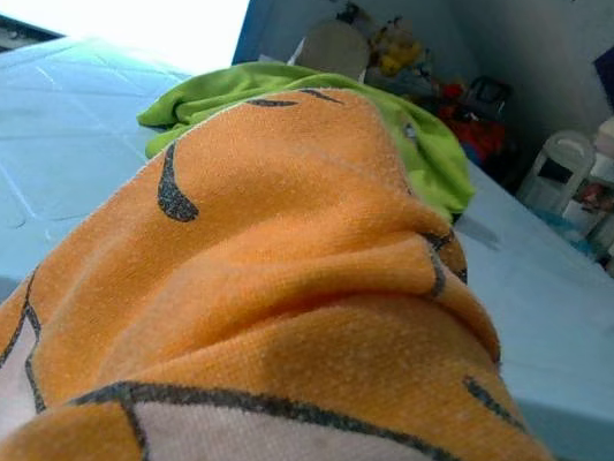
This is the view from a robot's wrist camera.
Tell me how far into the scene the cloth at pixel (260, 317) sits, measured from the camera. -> About 0.067 meters
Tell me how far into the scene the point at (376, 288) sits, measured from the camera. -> About 0.072 meters
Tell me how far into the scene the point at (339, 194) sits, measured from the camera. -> About 0.080 meters
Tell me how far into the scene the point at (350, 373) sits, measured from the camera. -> About 0.065 meters
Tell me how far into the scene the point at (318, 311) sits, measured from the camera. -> About 0.067 meters
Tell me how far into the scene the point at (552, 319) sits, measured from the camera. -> About 0.380 meters
